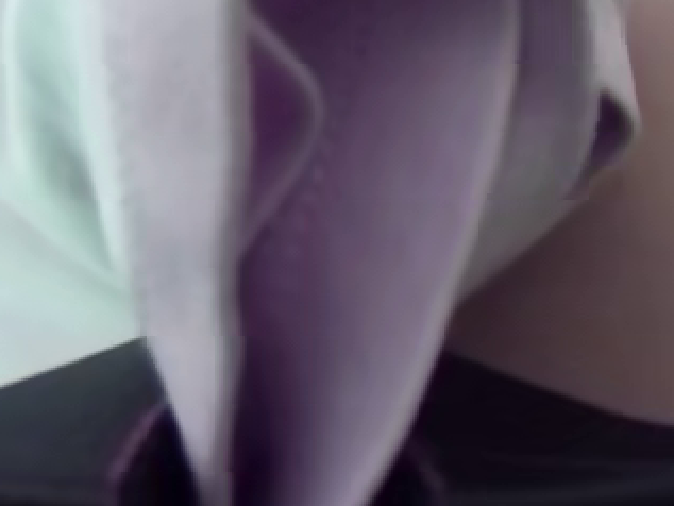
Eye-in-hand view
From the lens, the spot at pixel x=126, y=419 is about 6.1 cm away.
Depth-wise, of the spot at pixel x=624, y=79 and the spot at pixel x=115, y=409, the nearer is the spot at pixel x=115, y=409.
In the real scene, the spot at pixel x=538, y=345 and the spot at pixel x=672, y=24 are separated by 6.1 cm, point to point.
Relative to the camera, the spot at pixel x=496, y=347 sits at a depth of 13.1 cm.
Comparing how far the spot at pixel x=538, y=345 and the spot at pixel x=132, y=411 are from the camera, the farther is the spot at pixel x=538, y=345.
